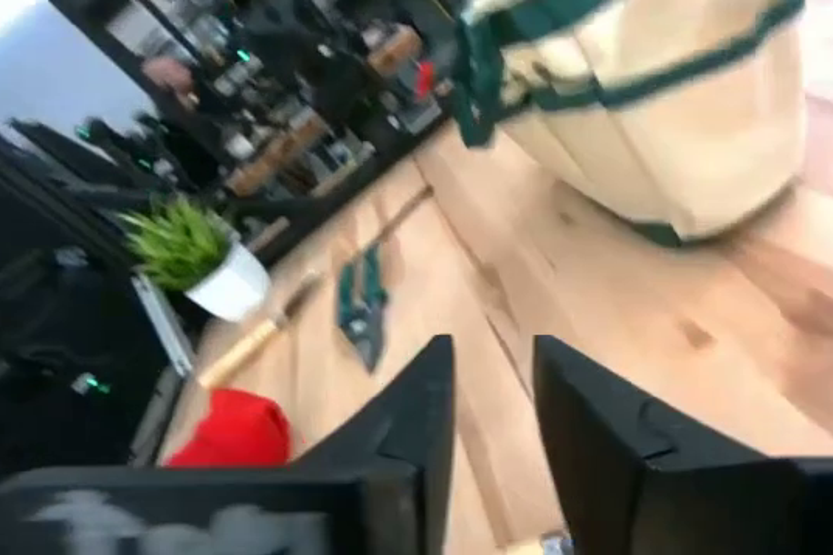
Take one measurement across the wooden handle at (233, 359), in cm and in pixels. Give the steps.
Physical span ≈ 9.4 cm
Edges: (203, 386), (275, 323)
Apparent span = √((275 − 203)² + (386 − 323)²) = 96 px
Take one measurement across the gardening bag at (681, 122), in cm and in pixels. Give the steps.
Physical span ≈ 16.6 cm
Edges: (458, 122), (804, 122)
Apparent span = 804 − 458 = 346 px
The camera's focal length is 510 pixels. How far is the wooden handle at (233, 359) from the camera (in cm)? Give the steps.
Distance = focal length × physical span / apparent span = 510 × 9.4 / 96 = 49.9 cm
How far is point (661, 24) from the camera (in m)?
0.179
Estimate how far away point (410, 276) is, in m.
0.434
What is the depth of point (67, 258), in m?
0.798
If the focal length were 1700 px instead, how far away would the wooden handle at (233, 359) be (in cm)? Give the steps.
Distance = focal length × physical span / apparent span = 1700 × 9.4 / 96 = 166.5 cm
